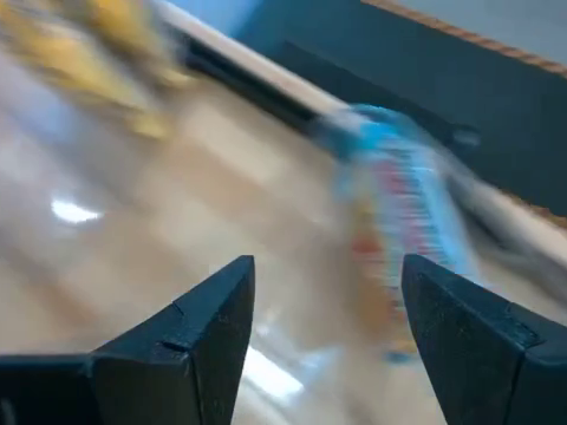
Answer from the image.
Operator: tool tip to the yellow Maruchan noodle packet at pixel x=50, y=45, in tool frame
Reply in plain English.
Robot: To get to the yellow Maruchan noodle packet at pixel x=50, y=45: 18.2 cm left, 7.1 cm up and 18.6 cm forward.
